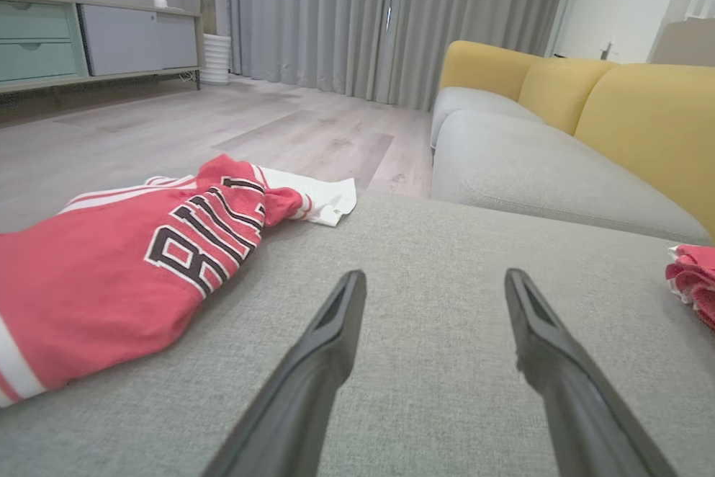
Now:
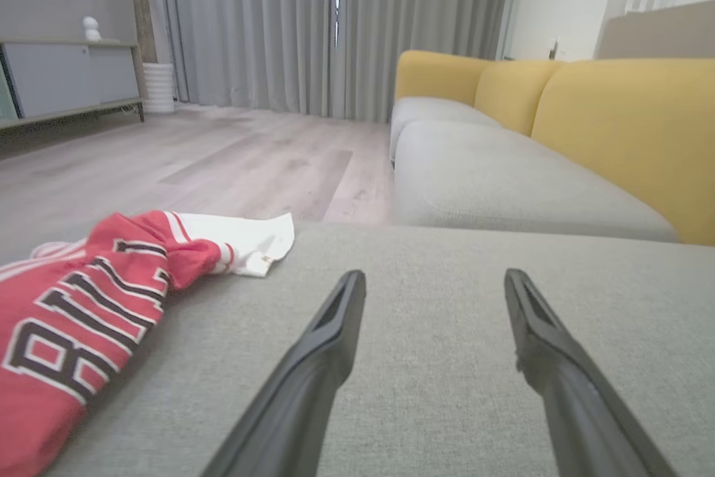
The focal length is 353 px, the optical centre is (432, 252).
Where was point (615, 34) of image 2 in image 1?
[672, 39]
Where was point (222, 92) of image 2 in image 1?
[273, 68]
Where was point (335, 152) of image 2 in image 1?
[377, 135]
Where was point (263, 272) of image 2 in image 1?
[334, 222]
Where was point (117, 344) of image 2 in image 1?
[229, 256]
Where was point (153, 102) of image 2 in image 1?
[209, 72]
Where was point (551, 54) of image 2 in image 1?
[603, 54]
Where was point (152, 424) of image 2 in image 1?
[254, 323]
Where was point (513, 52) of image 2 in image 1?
[563, 50]
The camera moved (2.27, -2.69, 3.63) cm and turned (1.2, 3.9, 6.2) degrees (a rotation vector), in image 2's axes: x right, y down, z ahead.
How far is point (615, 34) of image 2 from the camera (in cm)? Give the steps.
In image 1: (672, 39)
Lens distortion: too large to triangulate
Depth ≈ 156.7 cm
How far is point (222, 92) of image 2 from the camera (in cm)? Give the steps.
In image 1: (273, 68)
Lens distortion: small
Without the rotation = (273, 68) rotated by (-1.2, -3.9, -6.2) degrees = (226, 91)
Disparity in x = 226 - 222 = 4 px, too small to triangulate
Depth ≈ 324.6 cm
